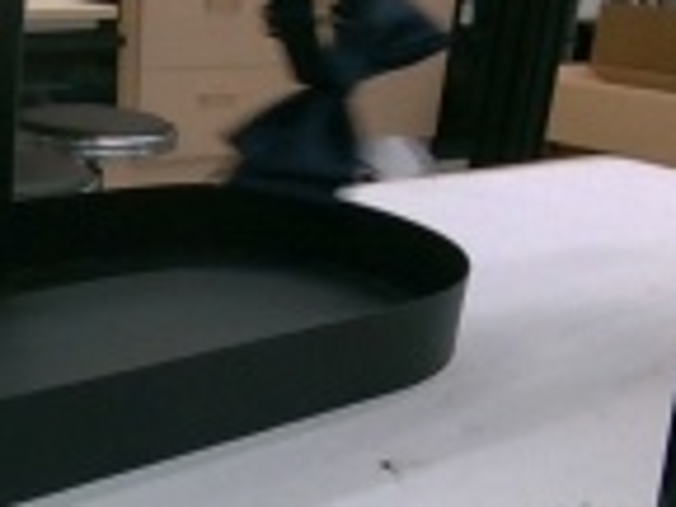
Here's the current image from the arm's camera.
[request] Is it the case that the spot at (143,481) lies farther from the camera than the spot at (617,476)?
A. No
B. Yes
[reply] A
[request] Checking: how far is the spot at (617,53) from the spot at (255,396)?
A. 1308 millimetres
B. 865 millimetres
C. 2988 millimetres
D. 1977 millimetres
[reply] D
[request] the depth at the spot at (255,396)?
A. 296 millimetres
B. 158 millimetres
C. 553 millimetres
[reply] A
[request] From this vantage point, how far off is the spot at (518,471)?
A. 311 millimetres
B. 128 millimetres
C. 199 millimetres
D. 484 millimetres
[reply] A
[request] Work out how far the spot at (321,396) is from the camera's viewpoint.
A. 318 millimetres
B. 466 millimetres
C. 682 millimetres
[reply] A
